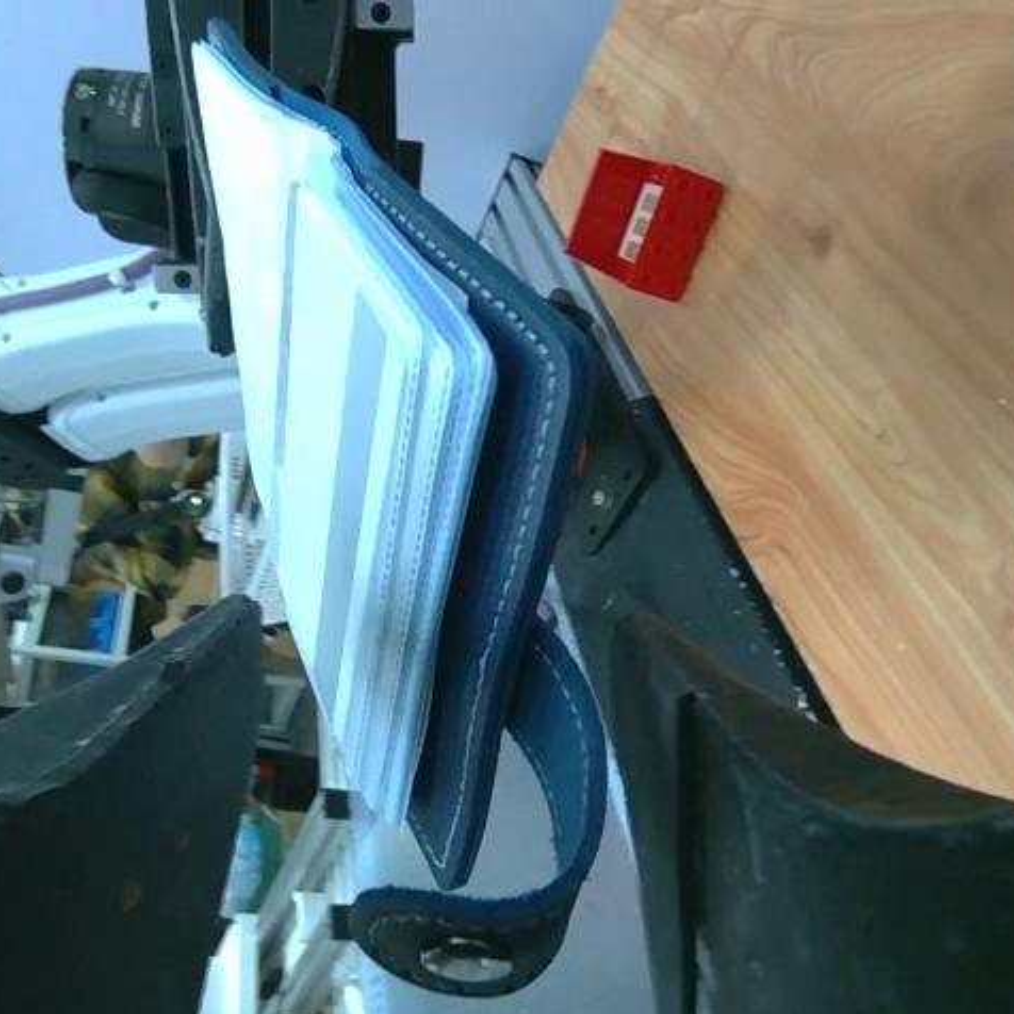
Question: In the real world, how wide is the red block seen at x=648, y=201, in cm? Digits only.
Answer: 6.0

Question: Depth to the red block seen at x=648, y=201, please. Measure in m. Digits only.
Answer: 0.470

